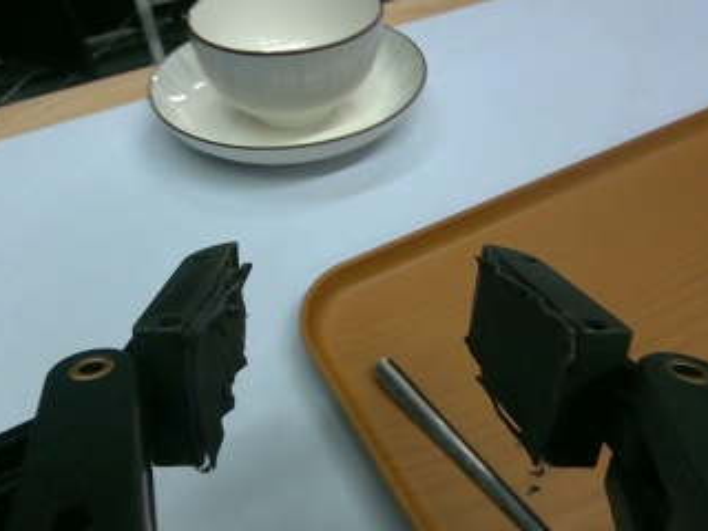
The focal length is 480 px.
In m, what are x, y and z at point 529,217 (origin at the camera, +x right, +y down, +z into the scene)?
(0.090, -0.025, 0.257)

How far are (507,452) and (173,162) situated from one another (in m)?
0.25

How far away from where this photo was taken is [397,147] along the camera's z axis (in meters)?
0.31

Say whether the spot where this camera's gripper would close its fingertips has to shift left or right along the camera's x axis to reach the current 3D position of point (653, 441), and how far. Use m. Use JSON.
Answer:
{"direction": "right", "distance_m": 0.039}

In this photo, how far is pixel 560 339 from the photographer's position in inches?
3.09

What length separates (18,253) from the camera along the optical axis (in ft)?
0.81

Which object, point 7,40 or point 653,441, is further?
point 7,40

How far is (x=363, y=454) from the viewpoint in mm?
179

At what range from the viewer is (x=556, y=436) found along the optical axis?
81mm

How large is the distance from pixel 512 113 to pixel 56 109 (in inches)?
14.11

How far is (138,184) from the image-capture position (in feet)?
0.93

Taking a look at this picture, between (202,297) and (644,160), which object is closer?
(202,297)

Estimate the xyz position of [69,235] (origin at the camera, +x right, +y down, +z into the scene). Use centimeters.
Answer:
(-16.0, -1.7, 25.6)

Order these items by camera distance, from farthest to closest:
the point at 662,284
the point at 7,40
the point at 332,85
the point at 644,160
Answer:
the point at 7,40 > the point at 644,160 > the point at 332,85 > the point at 662,284

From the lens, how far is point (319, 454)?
0.18 metres

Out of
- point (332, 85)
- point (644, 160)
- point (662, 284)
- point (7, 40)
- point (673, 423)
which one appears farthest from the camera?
point (7, 40)

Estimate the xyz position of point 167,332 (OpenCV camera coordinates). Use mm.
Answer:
(-28, 10, 70)

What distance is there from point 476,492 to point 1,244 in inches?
10.57

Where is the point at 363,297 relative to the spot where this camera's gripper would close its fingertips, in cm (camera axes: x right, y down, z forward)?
(0.4, 0.7, 10.9)

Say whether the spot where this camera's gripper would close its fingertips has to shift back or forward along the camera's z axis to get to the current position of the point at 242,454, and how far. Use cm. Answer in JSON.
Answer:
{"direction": "forward", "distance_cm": 6.5}

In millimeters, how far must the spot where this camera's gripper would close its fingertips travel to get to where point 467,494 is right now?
99

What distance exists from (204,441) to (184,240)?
194mm

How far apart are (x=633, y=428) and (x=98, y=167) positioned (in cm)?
31.6

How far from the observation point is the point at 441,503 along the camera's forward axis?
0.548 feet

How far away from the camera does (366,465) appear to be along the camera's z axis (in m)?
0.18

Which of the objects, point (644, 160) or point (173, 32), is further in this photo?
point (173, 32)

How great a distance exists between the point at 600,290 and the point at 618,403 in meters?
0.17
